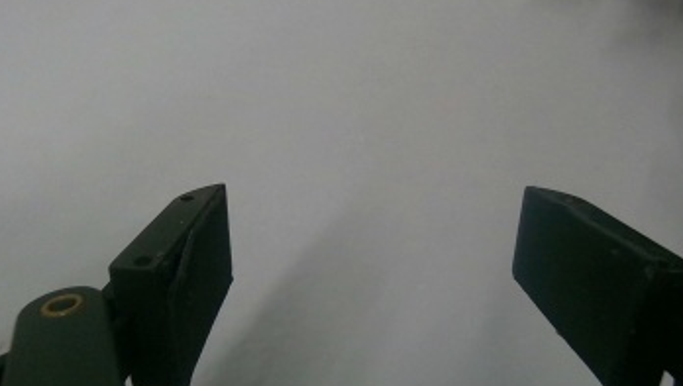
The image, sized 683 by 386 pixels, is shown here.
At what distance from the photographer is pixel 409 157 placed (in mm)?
182

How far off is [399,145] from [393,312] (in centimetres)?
7.3

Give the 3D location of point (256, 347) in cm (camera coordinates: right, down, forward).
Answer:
(-2.7, 4.9, 13.3)

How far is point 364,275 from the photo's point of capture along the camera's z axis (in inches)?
5.97

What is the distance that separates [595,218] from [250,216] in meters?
0.111

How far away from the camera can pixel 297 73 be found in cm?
19.7

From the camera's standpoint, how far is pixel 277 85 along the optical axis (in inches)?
7.54

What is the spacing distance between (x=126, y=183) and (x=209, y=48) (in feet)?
0.255

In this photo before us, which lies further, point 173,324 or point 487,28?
point 487,28

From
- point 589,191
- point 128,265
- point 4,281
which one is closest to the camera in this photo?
point 128,265

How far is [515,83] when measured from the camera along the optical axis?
22.0 cm

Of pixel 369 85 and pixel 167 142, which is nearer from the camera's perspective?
pixel 167 142

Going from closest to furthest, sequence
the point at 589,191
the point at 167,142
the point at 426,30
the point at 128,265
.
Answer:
the point at 128,265, the point at 167,142, the point at 589,191, the point at 426,30

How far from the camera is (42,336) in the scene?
5.7 centimetres

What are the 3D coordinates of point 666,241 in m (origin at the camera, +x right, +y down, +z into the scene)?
(0.137, 0.021, 0.181)

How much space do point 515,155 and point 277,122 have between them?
0.349 ft

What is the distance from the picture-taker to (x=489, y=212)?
17.4 centimetres

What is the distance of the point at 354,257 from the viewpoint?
0.154 metres

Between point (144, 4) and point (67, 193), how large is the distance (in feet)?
0.349

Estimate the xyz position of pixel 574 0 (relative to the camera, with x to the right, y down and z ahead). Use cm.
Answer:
(14.4, -11.9, 27.1)

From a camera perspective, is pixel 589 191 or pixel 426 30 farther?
pixel 426 30

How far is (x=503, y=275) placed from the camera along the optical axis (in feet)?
0.526

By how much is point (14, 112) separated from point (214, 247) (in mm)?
132
